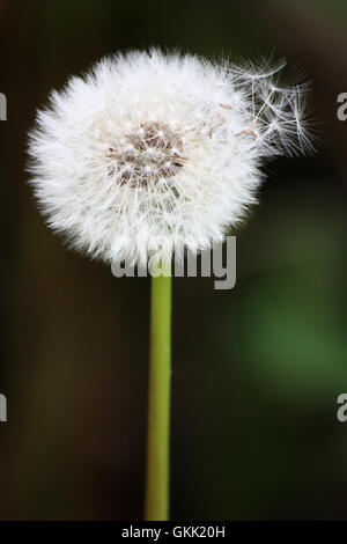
**Checking: how far is the green stem at pixel [159, 402] from the seed head center at pixel [147, 154]? Round it. Reply in plain English.**
They're about 5 centimeters apart.

**Would the seed head center go between two walls 4 centimeters apart? (Y/N)**
Y

**How far from the camera would you say the seed head center is? Round it. Reply in plain English.**
Looks like 17 centimeters.

**Checking: how far is the green stem at pixel [159, 402] from my camera right now? Round it. Reply in plain English.**
Maybe 17 centimeters.

